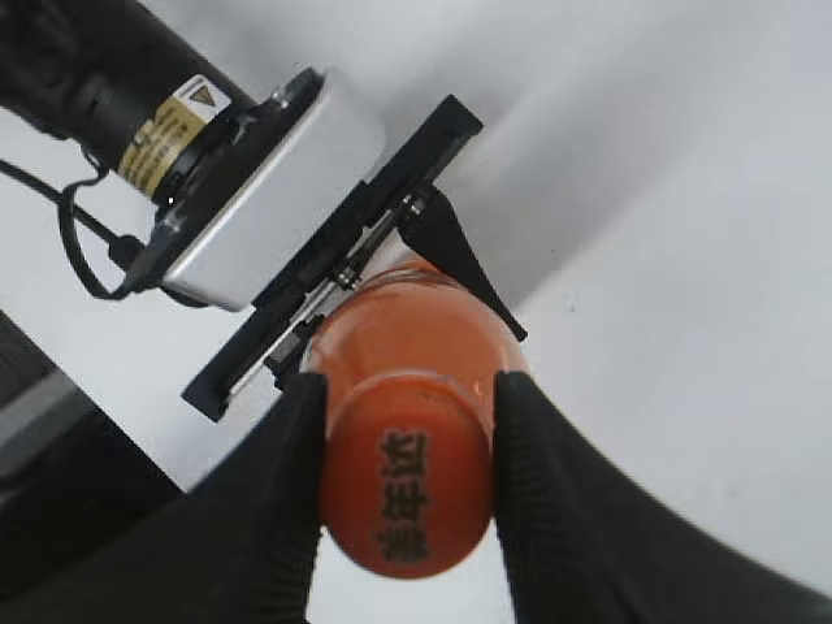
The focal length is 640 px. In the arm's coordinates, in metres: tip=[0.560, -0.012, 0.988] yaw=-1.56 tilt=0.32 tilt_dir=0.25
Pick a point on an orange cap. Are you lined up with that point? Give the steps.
Orange cap: pixel (406, 484)
Where the gripper would land: (412, 423)
Gap right in the image ≈ 0.000 m
Gap up in the image ≈ -0.004 m
Image right, in the arm's axes = (cos(yaw), sin(yaw)) = (cos(-1.56), sin(-1.56)) = (0.011, -1.000)
Image up, in the arm's axes = (-sin(yaw), cos(yaw)) = (1.000, 0.011)
Move = gap right × image right + gap up × image up = 0.000 × (0.011, -1.000) + (-0.004) × (1.000, 0.011) = (-0.004, 0.000) m
New position = tip + move = (0.560, -0.012) + (-0.004, 0.000) = (0.556, -0.012) m
Length of the move = √((-0.004)² + 0.000²) = 0.004 m
Lined up (within 0.02 m)? 0.004 < 0.02, so yes
